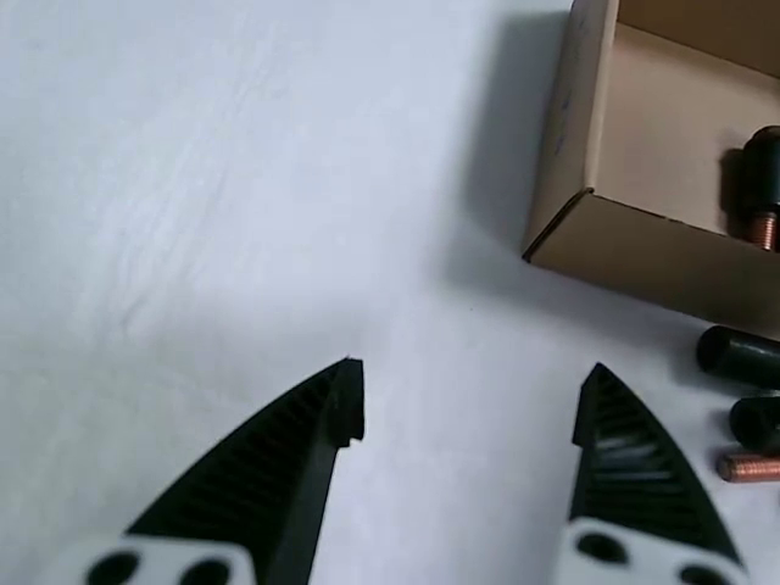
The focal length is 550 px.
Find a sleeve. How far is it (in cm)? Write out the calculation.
Pixel: (736, 355)
Opposite edges: (734, 380), (747, 333)
Span in the image = √((747 - 734)² + (380 - 333)²) = 49 px
Real span ≈ 1.8 cm
Distance = focal length · real span / span in the image = 550 · 1.8 / 49 = 20.2 cm
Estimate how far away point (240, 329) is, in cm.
19.4
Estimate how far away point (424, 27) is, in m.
0.280
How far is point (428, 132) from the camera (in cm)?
24.9
